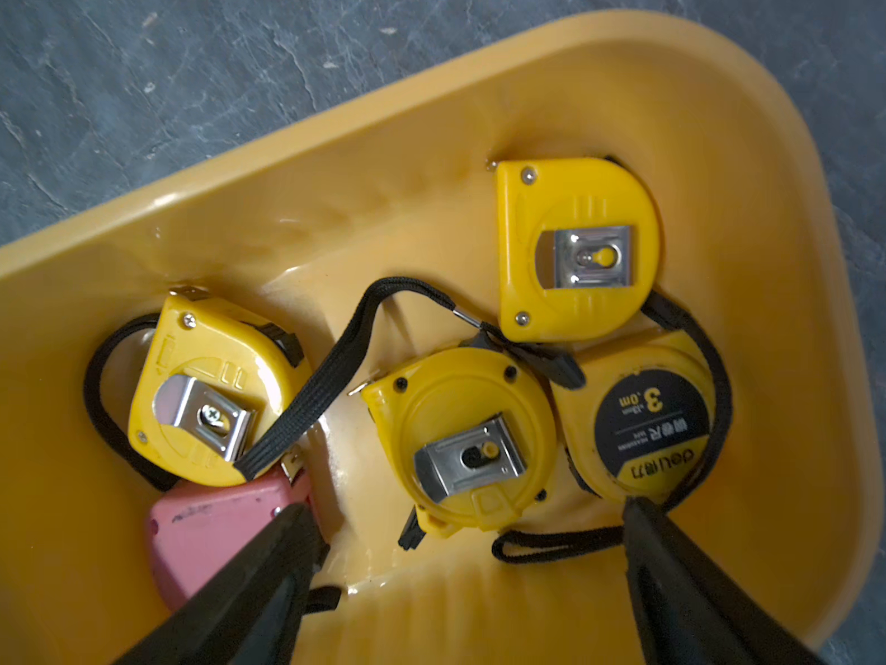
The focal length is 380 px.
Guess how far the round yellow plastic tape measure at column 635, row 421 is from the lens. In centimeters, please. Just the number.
13.0
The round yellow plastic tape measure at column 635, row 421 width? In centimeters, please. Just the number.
5.2
